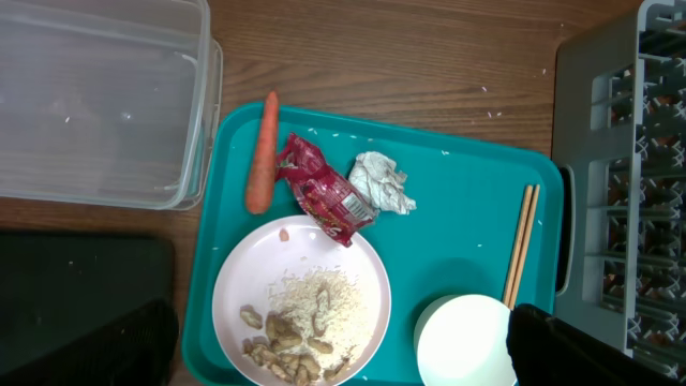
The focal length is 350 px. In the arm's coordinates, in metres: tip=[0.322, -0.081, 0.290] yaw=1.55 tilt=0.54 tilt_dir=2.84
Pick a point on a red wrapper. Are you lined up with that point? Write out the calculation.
Red wrapper: pixel (329, 198)
Where the gripper would land: (299, 241)
Error right in the image ≈ 0.031 m
Error up in the image ≈ 0.046 m
Image right, in the arm's axes = (cos(yaw), sin(yaw)) = (cos(1.55), sin(1.55)) = (0.021, 1.000)
Image up, in the arm's axes = (-sin(yaw), cos(yaw)) = (-1.000, 0.021)
Move = error right × image right + error up × image up = 0.031 × (0.021, 1.000) + 0.046 × (-1.000, 0.021) = (-0.045, 0.032) m
Goal = tip + move = (0.322, -0.081) + (-0.045, 0.032) = (0.277, -0.049) m
Distance to move = √((-0.045)² + 0.032²) = 0.055 m
Lined up (within 0.02 m)? 0.055 ≥ 0.02, so no
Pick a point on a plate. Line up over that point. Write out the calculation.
Plate: pixel (265, 258)
Where the gripper would land: (299, 241)
Error right in the image ≈ -0.036 m
Error up in the image ≈ -0.020 m
Image right, in the arm's axes = (cos(yaw), sin(yaw)) = (cos(1.55), sin(1.55)) = (0.021, 1.000)
Image up, in the arm's axes = (-sin(yaw), cos(yaw)) = (-1.000, 0.021)
Move = error right × image right + error up × image up = -0.036 × (0.021, 1.000) + (-0.020) × (-1.000, 0.021) = (0.019, -0.036) m
Goal = tip + move = (0.322, -0.081) + (0.019, -0.036) = (0.341, -0.117) m
Distance to move = √(0.019² + (-0.036)²) = 0.041 m
Already lined up (within 0.02 m)? 0.041 ≥ 0.02, so no
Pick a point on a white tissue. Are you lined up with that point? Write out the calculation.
White tissue: pixel (375, 178)
Where the gripper would land: (299, 241)
Error right in the image ≈ 0.077 m
Error up in the image ≈ 0.067 m
Image right, in the arm's axes = (cos(yaw), sin(yaw)) = (cos(1.55), sin(1.55)) = (0.021, 1.000)
Image up, in the arm's axes = (-sin(yaw), cos(yaw)) = (-1.000, 0.021)
Move = error right × image right + error up × image up = 0.077 × (0.021, 1.000) + 0.067 × (-1.000, 0.021) = (-0.065, 0.078) m
Goal = tip + move = (0.322, -0.081) + (-0.065, 0.078) = (0.257, -0.003) m
Distance to move = √((-0.065)² + 0.078²) = 0.102 m
Lined up (within 0.02 m)? 0.102 ≥ 0.02, so no
